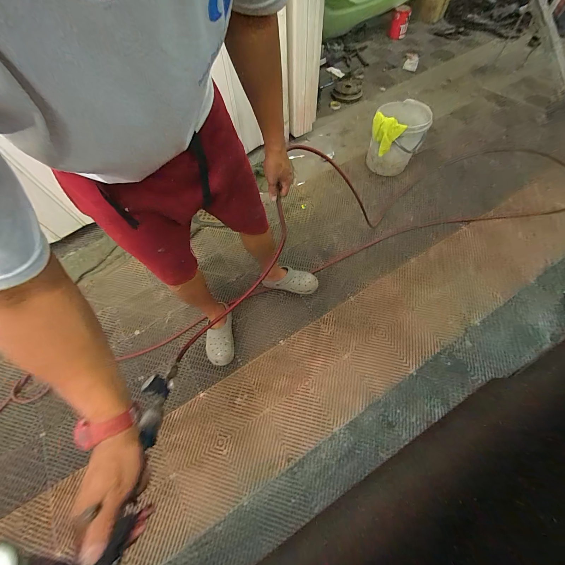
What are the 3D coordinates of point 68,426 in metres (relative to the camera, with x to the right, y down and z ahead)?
(-0.871, 0.586, 0.985)

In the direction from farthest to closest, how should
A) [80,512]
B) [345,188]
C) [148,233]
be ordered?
[345,188], [148,233], [80,512]

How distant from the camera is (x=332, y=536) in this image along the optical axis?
2.475 ft

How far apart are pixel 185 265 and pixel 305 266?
66.5 centimetres

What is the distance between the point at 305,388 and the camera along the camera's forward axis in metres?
1.016

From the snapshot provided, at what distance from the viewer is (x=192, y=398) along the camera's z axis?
1.003 meters

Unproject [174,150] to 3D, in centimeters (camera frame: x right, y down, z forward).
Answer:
(-16.2, -19.9, 36.4)

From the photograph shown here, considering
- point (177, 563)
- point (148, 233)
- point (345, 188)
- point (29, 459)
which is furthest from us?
point (345, 188)

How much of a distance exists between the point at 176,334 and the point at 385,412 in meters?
0.974

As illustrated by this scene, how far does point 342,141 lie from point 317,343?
4.769 feet

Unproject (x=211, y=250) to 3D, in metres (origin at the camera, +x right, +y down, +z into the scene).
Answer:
(-0.397, -0.181, 1.356)

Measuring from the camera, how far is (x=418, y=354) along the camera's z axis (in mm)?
1058

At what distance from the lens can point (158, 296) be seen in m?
1.235

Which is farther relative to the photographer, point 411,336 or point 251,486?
point 411,336

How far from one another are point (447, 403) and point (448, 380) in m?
0.088

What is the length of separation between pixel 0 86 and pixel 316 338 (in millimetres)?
1077

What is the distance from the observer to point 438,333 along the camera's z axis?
3.591 feet

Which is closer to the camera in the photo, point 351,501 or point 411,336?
point 351,501

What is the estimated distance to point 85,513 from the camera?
0.925 ft

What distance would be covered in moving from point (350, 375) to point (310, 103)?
1657mm

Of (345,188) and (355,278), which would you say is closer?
(355,278)

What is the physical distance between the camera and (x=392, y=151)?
4.720ft

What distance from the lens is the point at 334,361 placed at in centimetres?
105.7
